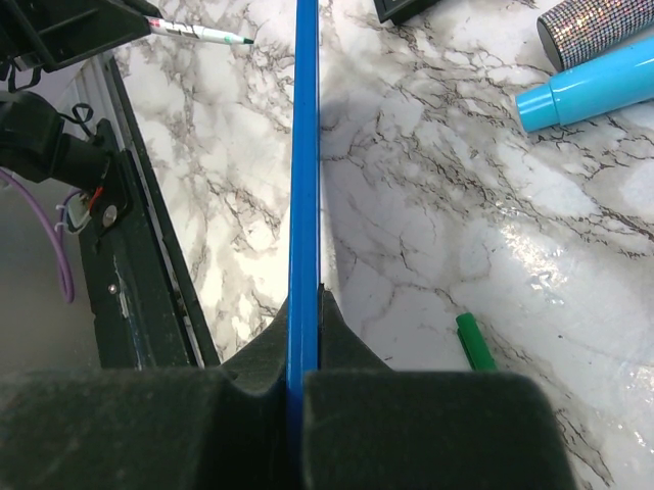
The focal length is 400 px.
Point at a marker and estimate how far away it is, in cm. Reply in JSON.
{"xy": [165, 28], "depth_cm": 27.7}
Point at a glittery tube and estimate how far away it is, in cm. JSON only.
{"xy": [577, 30], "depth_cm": 23.5}
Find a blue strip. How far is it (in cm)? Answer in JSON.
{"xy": [305, 167], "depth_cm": 9.3}
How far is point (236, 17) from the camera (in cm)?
49.0
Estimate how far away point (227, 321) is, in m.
0.368
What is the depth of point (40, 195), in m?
0.658
